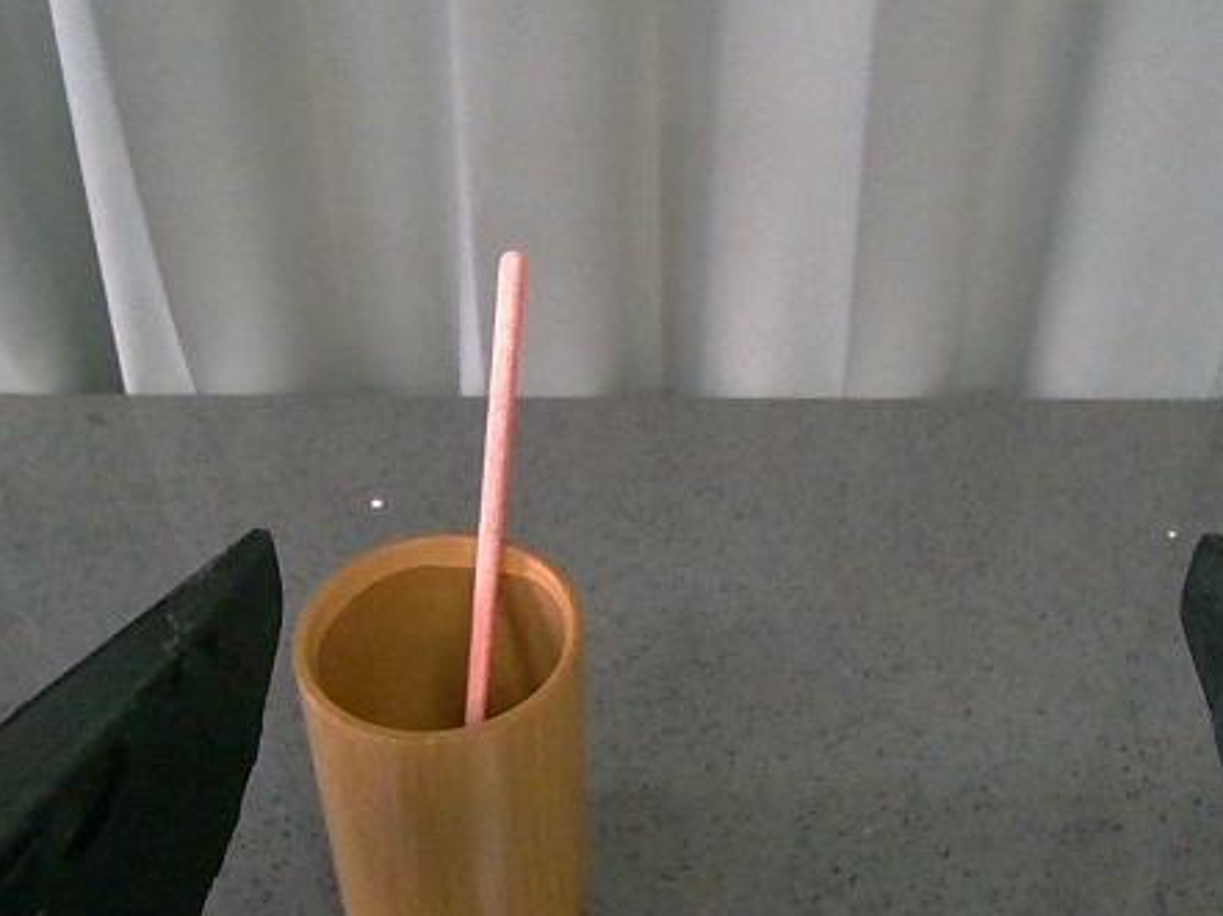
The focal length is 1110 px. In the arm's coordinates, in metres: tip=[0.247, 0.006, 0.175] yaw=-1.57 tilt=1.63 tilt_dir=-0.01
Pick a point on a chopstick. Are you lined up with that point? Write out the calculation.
Chopstick: at (493, 471)
Where the gripper would land if lowered vertically: below the picture
Offset right in the picture: about -0.047 m
Offset up in the picture: about 0.187 m
Picture right, in the arm's axes = (cos(yaw), sin(yaw)) = (cos(-1.57), sin(-1.57)) = (0.001, -1.000)
Picture up, in the arm's axes = (-sin(yaw), cos(yaw)) = (1.000, 0.001)
Move = offset right * picture right + offset up * picture up = -0.047 * (0.001, -1.000) + 0.187 * (1.000, 0.001) = (0.187, 0.047) m
New position = tip + move = (0.247, 0.006) + (0.187, 0.047) = (0.434, 0.053) m
Distance to move = sqrt(0.187^2 + 0.047^2) = 0.193 m
Lined up (within 0.02 m)? 0.193 >= 0.02, so no
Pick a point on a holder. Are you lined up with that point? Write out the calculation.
Holder: at (441, 745)
Where the gripper would land if lowered vertically: below the picture
Offset right in the picture: about -0.056 m
Offset up in the picture: about 0.118 m
Picture right, in the arm's axes = (cos(yaw), sin(yaw)) = (cos(-1.57), sin(-1.57)) = (0.001, -1.000)
Picture up, in the arm's axes = (-sin(yaw), cos(yaw)) = (1.000, 0.001)
Move = offset right * picture right + offset up * picture up = -0.056 * (0.001, -1.000) + 0.118 * (1.000, 0.001) = (0.118, 0.056) m
New position = tip + move = (0.247, 0.006) + (0.118, 0.056) = (0.365, 0.062) m
Distance to move = sqrt(0.118^2 + 0.056^2) = 0.131 m
Lined up (within 0.02 m)? 0.131 >= 0.02, so no
